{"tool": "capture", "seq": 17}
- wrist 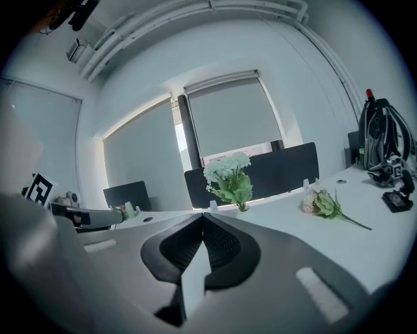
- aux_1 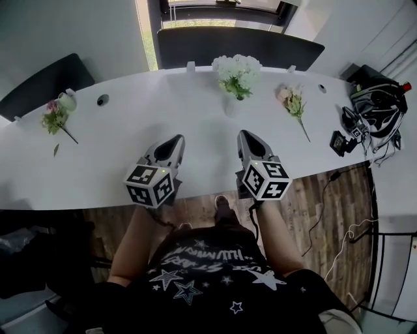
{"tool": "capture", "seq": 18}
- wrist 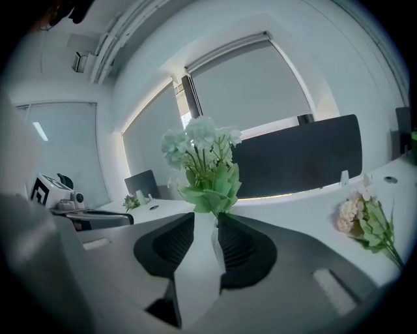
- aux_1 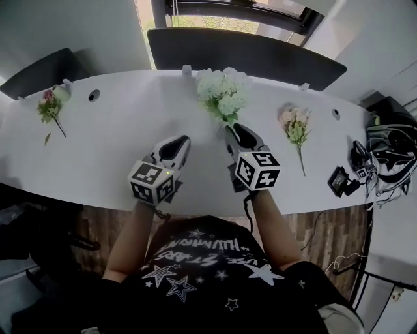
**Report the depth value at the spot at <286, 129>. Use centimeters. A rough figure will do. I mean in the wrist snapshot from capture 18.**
26 cm

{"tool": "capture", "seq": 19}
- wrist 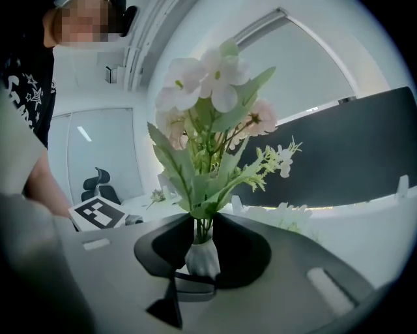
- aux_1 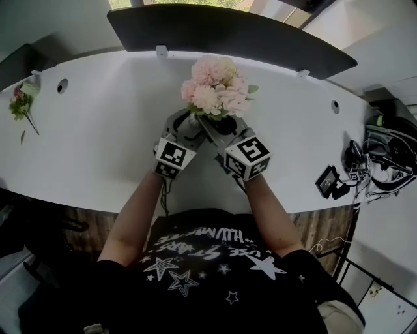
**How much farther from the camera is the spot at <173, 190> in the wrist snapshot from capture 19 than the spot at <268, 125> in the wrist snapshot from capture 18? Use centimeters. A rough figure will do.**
42 cm

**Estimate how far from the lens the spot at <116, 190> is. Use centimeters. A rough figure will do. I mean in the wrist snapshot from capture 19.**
117 cm

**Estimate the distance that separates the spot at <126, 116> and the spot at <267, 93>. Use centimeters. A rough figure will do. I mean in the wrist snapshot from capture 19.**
205 cm

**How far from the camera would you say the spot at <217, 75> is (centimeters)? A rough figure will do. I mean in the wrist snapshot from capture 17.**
69 cm

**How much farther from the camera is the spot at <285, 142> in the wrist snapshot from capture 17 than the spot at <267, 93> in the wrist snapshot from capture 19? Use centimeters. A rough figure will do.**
25 cm

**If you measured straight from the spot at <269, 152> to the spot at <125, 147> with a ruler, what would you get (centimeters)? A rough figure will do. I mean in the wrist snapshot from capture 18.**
177 cm

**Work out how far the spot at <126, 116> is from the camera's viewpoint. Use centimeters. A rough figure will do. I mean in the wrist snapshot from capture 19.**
135 cm

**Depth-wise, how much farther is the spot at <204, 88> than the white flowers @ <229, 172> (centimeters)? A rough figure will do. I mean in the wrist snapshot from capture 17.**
52 cm

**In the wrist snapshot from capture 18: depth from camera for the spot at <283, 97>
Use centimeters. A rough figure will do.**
42 cm

